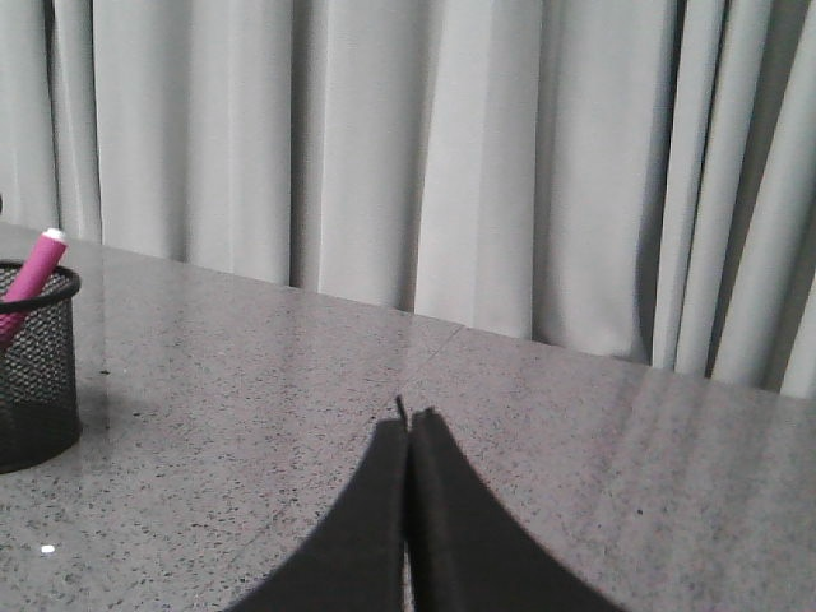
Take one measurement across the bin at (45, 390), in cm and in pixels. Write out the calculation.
Physical size ≈ 9.9 cm
Edges: (40, 292), (40, 462)
Size in the image = 462 - 292 = 170 px
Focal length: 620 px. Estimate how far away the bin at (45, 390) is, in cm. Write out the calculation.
Depth = focal length × physical size / size in the image = 620 × 9.9 / 170 = 36.1 cm
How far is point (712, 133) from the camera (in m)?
0.540
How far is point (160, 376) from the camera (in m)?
0.467
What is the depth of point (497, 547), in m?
0.072
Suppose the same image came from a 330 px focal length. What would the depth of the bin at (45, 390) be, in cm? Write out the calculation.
Depth = focal length × physical size / size in the image = 330 × 9.9 / 170 = 19.2 cm
